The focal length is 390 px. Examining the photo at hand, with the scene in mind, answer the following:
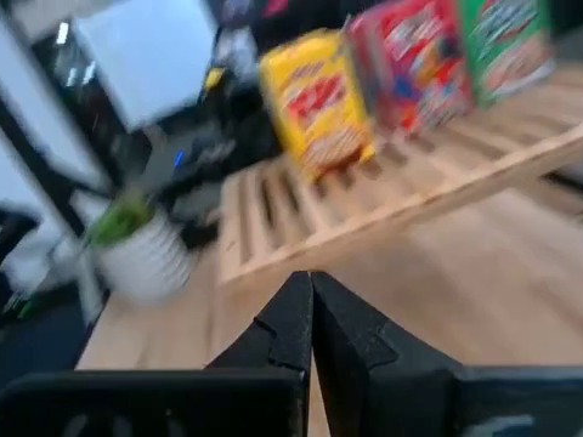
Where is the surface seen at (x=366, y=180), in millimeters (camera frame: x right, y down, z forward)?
(67, -35, 360)

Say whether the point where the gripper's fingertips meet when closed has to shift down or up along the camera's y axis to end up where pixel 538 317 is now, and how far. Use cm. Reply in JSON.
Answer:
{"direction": "down", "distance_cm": 7.4}

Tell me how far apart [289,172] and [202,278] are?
0.999ft

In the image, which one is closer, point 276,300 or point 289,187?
point 276,300

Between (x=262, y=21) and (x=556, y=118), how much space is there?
0.409 meters

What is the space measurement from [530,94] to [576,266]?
0.181m

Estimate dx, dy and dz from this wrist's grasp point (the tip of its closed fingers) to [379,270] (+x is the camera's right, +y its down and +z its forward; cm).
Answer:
(10.8, 4.9, 40.9)

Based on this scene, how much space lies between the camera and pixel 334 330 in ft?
0.251

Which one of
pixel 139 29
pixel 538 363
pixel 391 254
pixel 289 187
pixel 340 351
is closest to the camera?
pixel 340 351

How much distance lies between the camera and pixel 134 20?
2.068 m

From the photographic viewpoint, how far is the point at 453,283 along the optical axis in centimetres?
45.2

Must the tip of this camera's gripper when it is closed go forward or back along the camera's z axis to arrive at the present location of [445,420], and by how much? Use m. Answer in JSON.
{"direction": "back", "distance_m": 0.071}

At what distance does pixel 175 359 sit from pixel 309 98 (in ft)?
1.214

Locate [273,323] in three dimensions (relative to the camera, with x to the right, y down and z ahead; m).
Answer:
(-0.003, 0.019, 0.072)

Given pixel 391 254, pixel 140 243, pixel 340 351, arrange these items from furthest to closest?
pixel 140 243
pixel 391 254
pixel 340 351

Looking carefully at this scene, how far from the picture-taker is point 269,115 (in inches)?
22.48

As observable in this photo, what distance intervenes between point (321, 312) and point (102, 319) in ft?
2.282

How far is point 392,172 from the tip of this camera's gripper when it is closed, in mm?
268

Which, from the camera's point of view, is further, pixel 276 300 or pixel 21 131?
pixel 21 131

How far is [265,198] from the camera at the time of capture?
42.2 cm

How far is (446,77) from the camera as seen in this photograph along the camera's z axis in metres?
0.390

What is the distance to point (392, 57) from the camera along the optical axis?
373 millimetres

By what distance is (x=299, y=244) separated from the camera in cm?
30.8

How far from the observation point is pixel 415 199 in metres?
0.302

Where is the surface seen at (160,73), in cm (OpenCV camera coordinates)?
(-73.6, -81.6, 218.4)

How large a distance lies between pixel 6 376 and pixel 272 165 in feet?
1.948
